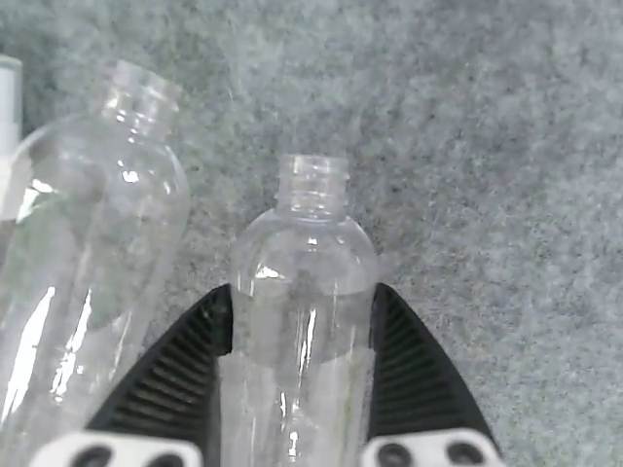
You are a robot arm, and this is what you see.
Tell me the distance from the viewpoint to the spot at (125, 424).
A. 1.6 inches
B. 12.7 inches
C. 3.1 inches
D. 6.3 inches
C. 3.1 inches
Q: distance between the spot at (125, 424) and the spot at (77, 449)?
0.4 inches
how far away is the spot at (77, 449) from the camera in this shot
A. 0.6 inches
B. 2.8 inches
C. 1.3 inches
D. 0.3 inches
B. 2.8 inches
